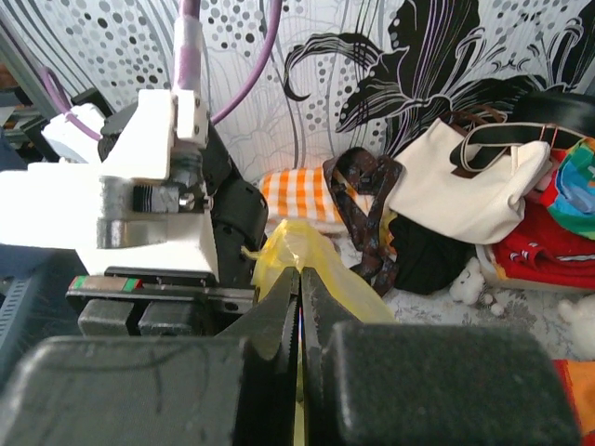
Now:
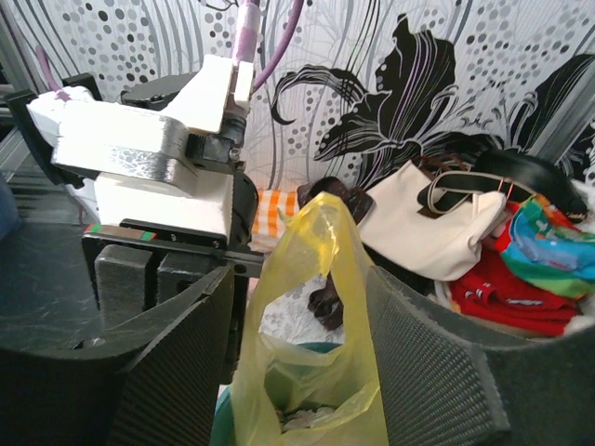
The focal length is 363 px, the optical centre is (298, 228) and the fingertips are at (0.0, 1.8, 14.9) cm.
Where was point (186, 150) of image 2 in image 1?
[133, 206]
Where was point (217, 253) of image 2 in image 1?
[201, 296]
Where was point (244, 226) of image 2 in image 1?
[249, 241]
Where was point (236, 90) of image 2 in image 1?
[178, 126]
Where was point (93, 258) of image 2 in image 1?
[78, 315]
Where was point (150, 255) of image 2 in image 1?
[131, 307]
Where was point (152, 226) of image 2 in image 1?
[135, 272]
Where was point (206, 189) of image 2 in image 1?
[179, 229]
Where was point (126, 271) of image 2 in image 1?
[109, 329]
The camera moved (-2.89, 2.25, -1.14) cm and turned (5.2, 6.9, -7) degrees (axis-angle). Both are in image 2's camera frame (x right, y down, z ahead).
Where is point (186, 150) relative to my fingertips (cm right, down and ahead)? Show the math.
In image 1: (133, 206)
Lens distortion: small
Without the rotation = (133, 206) rotated by (-5.2, -6.9, 7) degrees = (80, 215)
Disparity in x = 80 − 186 = -106 px
Pixels from centre = 80 − 298 = -218 px
Depth = (focal length × move right − pixels from centre × move ahead) ÷ disparity = (363 × (-2.89) − (-218) × (-1.14)) ÷ (-106) = (-1049.07 − 248.52) ÷ (-106) = -1297.59 ÷ (-106) = 12.2 cm
Right of the camera = (x − centre x) × depth ÷ focal length = (186 − 298) × 12.2 ÷ 363 = -3.8 cm
Down from the camera = (y − centre y) × depth ÷ focal length = (150 − 228) × 12.2 ÷ 363 = -2.6 cm
Offset = (right, down, depth) − fingertips = (-3.8, -2.6, 12.2) − (0.0, 1.8, 14.9) = (-3.8, -4.4, -2.7) cm
Would the fingertips close on that exact spot? no
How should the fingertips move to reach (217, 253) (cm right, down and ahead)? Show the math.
In image 1: (201, 296)
Lens distortion: small
Without the rotation = (201, 296) rotated by (-5.2, -6.9, 7) degrees = (140, 318)
Disparity in x = 140 − 217 = -77 px
Pixels from centre = 140 − 298 = -158 px
Depth = (focal length × move right − pixels from centre × move ahead) ÷ disparity = (363 × (-2.89) − (-158) × (-1.14)) ÷ (-77) = (-1049.07 − 180.12) ÷ (-77) = -1229.19 ÷ (-77) = 16.0 cm
Right of the camera = (x − centre x) × depth ÷ focal length = (217 − 298) × 16.0 ÷ 363 = -3.6 cm
Down from the camera = (y − centre y) × depth ÷ focal length = (253 − 228) × 16.0 ÷ 363 = 1.1 cm
Offset = (right, down, depth) − fingertips = (-3.6, 1.1, 16.0) − (0.0, 1.8, 14.9) = (-3.6, -0.7, 1.1) cm
Would the fingertips close on that exact spot? maybe
